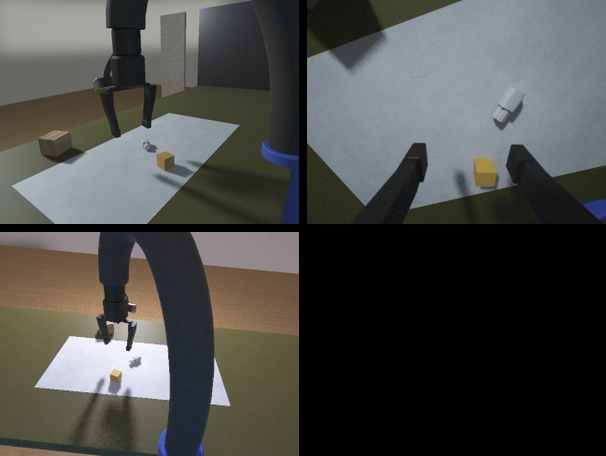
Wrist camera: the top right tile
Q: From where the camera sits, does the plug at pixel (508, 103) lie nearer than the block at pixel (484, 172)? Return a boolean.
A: True
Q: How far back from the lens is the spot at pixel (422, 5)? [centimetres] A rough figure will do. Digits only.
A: 11
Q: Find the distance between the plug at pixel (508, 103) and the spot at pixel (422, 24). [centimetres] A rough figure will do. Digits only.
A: 11
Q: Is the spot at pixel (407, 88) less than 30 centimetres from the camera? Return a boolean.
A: True
